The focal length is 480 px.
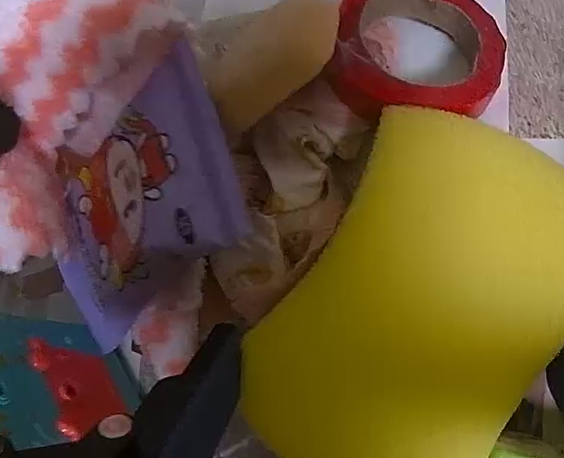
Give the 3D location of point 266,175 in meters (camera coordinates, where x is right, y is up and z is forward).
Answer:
(-0.005, 0.016, 0.146)

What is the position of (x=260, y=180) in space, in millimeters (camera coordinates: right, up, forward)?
(-7, 15, 147)

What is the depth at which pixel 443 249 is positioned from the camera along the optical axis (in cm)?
9.8

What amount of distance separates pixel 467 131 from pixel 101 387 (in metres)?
0.149

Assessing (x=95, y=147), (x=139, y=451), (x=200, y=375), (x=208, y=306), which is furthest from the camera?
(x=208, y=306)

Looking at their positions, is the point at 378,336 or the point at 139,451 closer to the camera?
the point at 139,451

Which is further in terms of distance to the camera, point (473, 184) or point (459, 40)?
point (459, 40)

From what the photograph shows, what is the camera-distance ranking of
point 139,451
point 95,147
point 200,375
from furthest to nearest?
point 95,147
point 200,375
point 139,451

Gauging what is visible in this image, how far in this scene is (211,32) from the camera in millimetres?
201

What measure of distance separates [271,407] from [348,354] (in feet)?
0.081

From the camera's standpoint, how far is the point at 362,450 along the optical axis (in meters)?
0.099

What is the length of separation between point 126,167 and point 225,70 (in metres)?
0.041

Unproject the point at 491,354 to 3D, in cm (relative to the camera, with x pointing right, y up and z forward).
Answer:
(4.3, -2.8, 9.2)

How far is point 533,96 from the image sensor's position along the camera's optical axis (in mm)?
132

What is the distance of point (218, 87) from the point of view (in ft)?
0.447

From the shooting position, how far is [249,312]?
0.483ft

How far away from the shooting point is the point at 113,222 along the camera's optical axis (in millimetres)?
142

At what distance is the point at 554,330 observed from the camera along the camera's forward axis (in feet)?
0.291

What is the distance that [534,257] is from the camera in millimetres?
92

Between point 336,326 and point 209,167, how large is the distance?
5.2 centimetres

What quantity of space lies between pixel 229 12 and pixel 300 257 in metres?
0.123

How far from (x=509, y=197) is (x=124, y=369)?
6.25 inches

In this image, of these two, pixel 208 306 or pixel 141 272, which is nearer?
pixel 141 272
